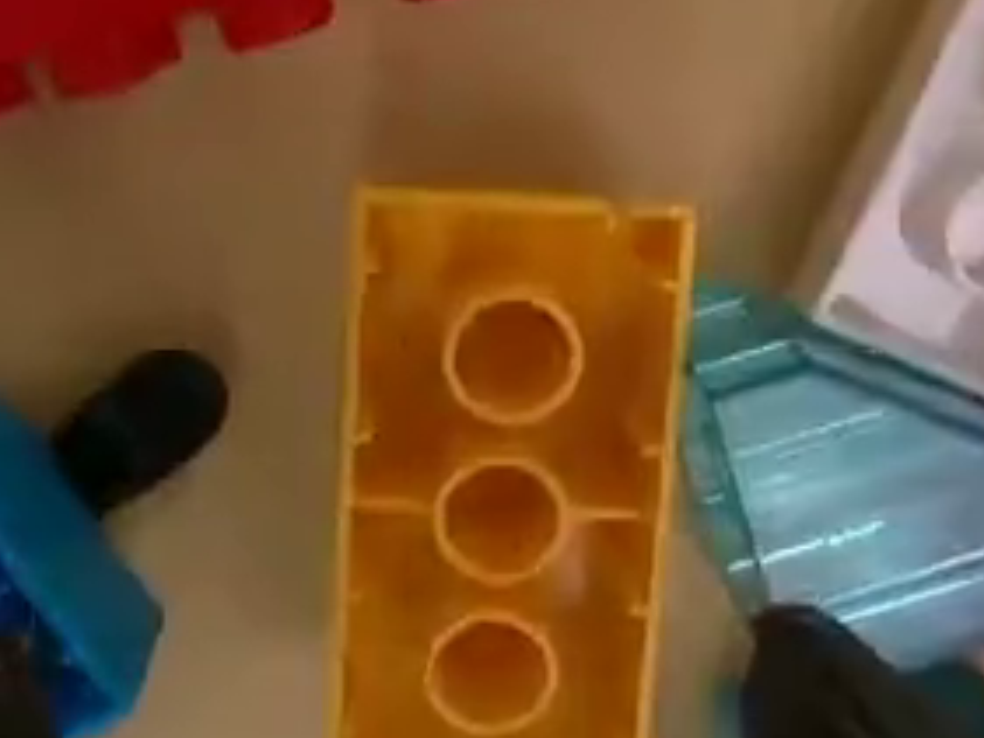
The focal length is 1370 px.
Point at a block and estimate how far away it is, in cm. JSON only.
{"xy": [516, 320], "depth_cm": 13.4}
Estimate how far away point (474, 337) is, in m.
0.13
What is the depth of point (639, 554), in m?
0.14
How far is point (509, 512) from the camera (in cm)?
13.7
